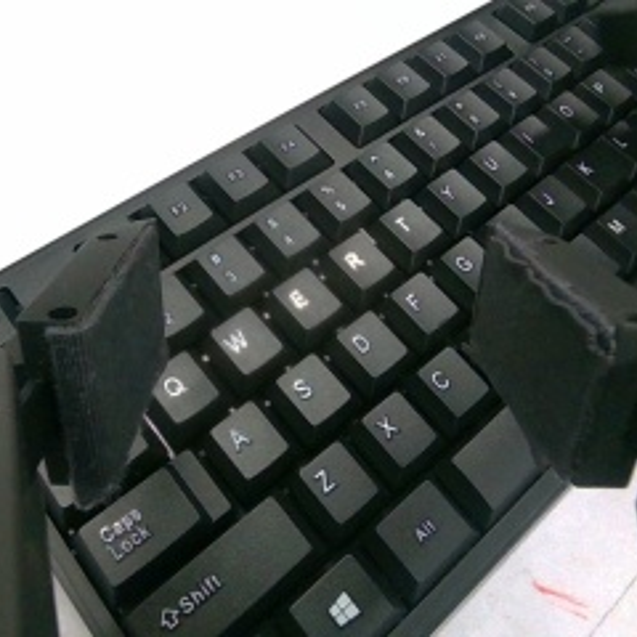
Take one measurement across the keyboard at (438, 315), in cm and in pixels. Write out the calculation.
Real size ≈ 13.1 cm
Endpoints: (317, 97), (546, 507)
Size in the image = sqrt((546 - 317)^2 + (507 - 97)^2) = 470 px
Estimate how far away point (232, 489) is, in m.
0.126
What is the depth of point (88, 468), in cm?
8.1
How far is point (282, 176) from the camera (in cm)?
16.2
